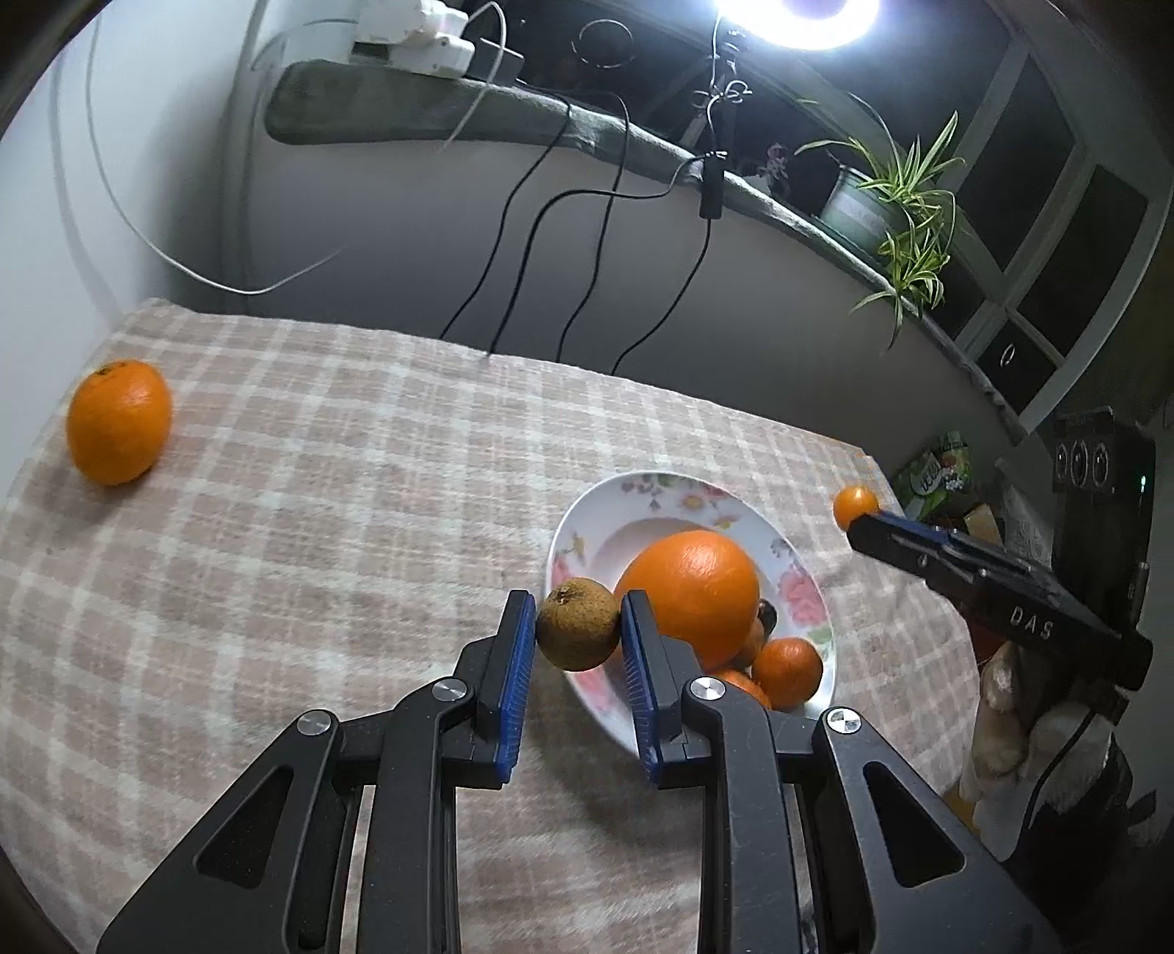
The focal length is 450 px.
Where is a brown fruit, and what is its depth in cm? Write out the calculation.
Location: (579, 624)
Edges: (577, 577), (577, 671)
Size in the image = 671 − 577 = 94 px
Physical size ≈ 2.7 cm
Depth = focal length × physical size / size in the image = 450 × 2.7 / 94 = 12.9 cm
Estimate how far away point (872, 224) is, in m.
0.437
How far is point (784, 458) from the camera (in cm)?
40.6
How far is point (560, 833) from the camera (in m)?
0.147
